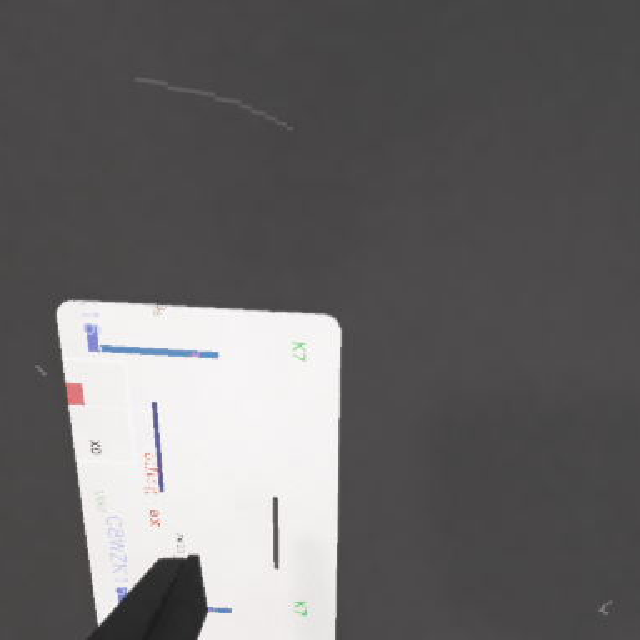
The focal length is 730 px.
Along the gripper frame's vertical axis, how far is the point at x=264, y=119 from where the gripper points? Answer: Up by 5.5 cm.
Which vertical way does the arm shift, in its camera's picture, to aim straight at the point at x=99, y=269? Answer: Up.
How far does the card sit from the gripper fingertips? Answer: About 6.9 cm.
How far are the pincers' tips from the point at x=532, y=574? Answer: About 6.9 cm.
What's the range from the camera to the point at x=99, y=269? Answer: About 13.7 cm.
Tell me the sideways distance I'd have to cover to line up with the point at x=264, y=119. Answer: Left by 3.0 cm.
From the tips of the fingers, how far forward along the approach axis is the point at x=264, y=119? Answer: About 5.1 cm.
